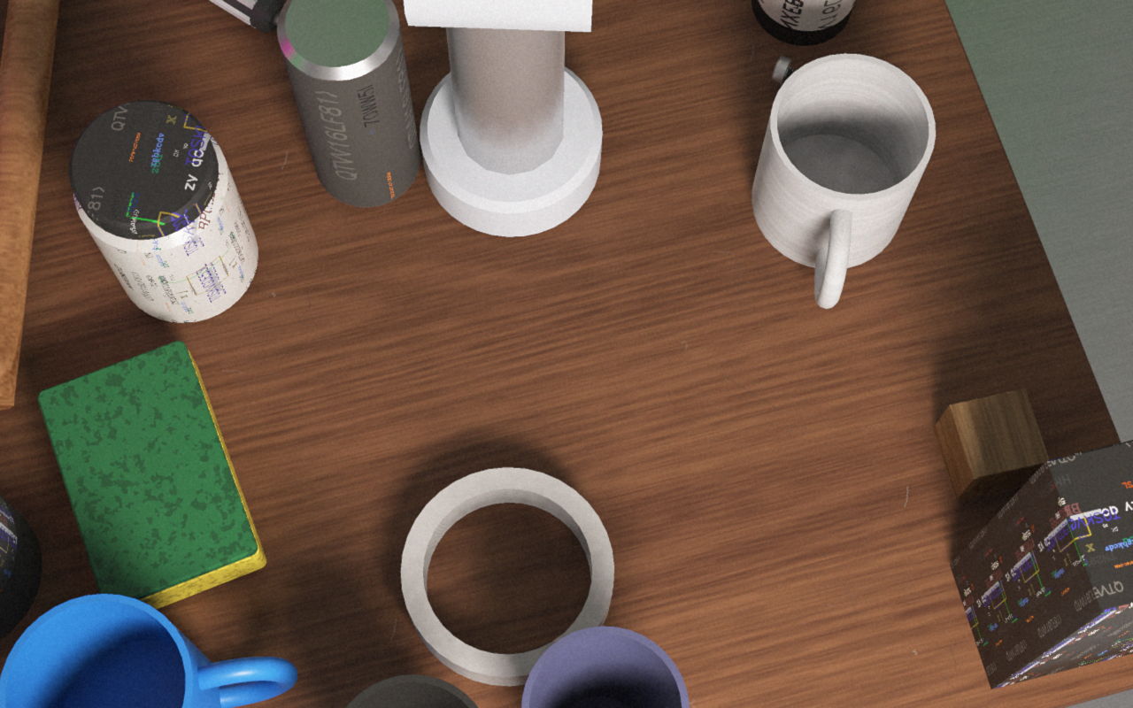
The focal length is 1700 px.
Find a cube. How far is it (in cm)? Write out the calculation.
Position in the image: (990, 443)
Edge pixels: (942, 458), (1039, 428)
Span in pixels = √((1039 - 942)² + (458 - 428)²) = 102 px
Actual span ≈ 4.7 cm
Depth = focal length × actual span / span in pixels = 1700 × 4.7 / 102 = 78.3 cm
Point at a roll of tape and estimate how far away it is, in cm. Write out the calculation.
Position in the image: (469, 501)
Edge pixels: (419, 635), (590, 506)
Span in pixels = √((590 - 419)² + (635 - 506)²) = 214 px
Actual span ≈ 9.6 cm
Depth = focal length × actual span / span in pixels = 1700 × 9.6 / 214 = 76.3 cm
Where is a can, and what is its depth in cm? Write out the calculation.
Position in the image: (352, 96)
Edge pixels: (297, 108), (409, 91)
Span in pixels = √((409 - 297)² + (108 - 91)²) = 113 px
Actual span ≈ 5.1 cm
Depth = focal length × actual span / span in pixels = 1700 × 5.1 / 113 = 76.7 cm
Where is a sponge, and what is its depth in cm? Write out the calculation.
Position in the image: (150, 478)
Edge pixels: (107, 366), (190, 596)
Span in pixels = √((190 - 107)² + (596 - 366)²) = 245 px
Actual span ≈ 11.3 cm
Depth = focal length × actual span / span in pixels = 1700 × 11.3 / 245 = 78.4 cm
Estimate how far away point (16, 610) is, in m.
0.763
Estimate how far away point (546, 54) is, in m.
0.727
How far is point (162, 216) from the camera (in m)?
0.727
